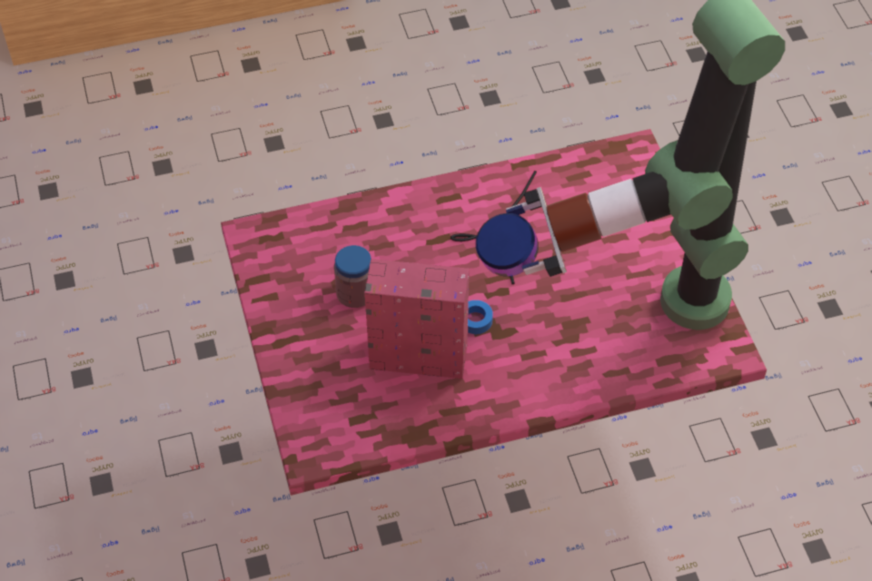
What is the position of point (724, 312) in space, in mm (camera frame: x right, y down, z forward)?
(461, 36, 2558)

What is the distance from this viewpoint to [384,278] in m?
2.38

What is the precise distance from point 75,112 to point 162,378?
82.3cm

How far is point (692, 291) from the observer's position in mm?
2530

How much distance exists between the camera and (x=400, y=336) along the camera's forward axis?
2.44 meters

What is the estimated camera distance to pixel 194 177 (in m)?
3.78

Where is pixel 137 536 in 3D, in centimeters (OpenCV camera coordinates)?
(-60.1, 49.6, 322.1)

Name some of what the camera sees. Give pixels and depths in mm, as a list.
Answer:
- box [417,318]: 2397 mm

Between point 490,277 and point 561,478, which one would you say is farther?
point 561,478

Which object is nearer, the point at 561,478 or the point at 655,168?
the point at 655,168

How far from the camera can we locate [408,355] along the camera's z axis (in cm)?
248.2

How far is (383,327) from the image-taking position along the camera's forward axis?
2.43 meters

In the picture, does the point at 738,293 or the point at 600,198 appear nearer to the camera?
the point at 600,198

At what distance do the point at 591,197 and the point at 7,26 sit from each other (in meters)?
2.16

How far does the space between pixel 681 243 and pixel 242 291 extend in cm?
71.6

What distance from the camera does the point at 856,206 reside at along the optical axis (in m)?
3.72

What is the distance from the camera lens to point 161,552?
3.20 metres

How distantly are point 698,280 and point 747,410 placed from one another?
964 mm
